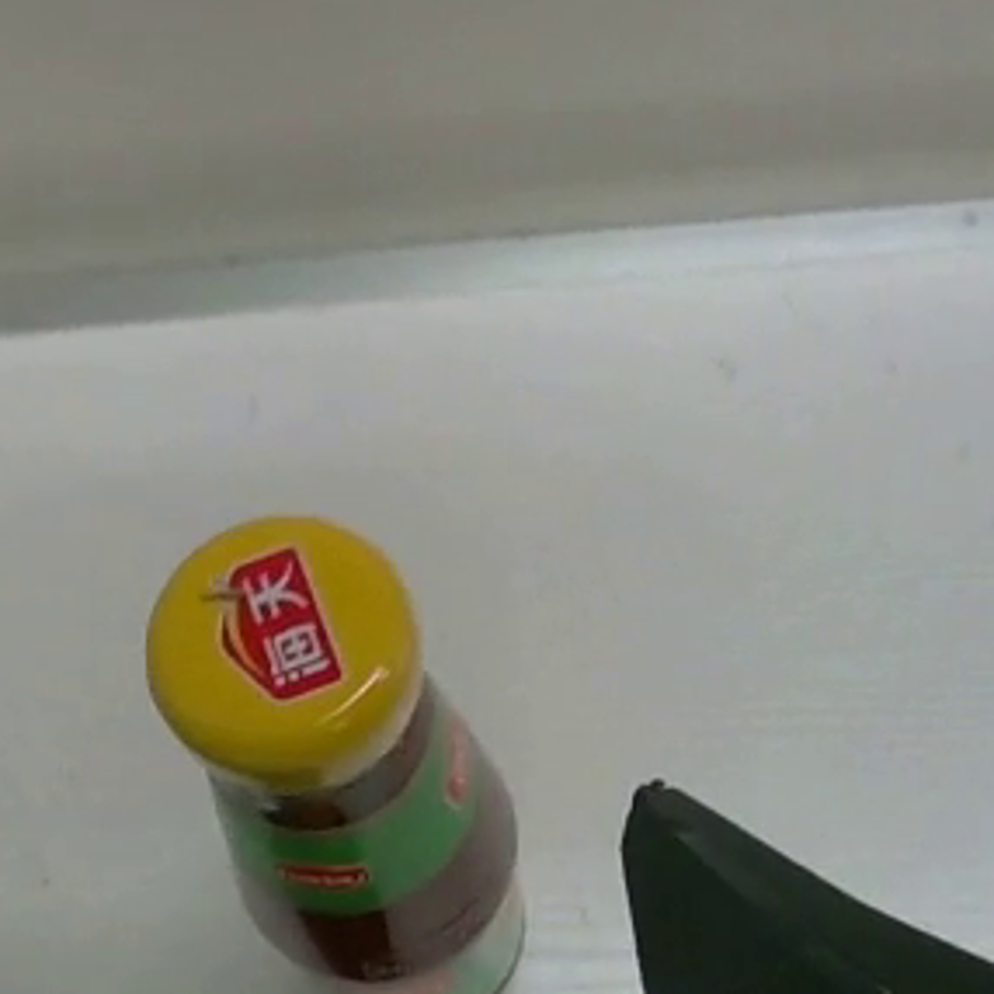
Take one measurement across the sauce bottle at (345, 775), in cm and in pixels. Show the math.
Real size ~ 3.7 cm
Edge pixels: (227, 835), (460, 718)
Size in the image = sqrt((460 - 227)**2 + (835 - 718)**2) = 261 px
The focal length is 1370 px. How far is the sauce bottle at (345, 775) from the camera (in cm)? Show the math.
Distance = focal length * real size / size in the image = 1370 * 3.7 / 261 = 19.4 cm
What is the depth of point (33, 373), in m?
0.42
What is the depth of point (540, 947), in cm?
33.1
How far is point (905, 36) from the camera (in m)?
0.36
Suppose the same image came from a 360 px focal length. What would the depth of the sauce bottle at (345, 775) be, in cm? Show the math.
Distance = focal length * real size / size in the image = 360 * 3.7 / 261 = 5.1 cm
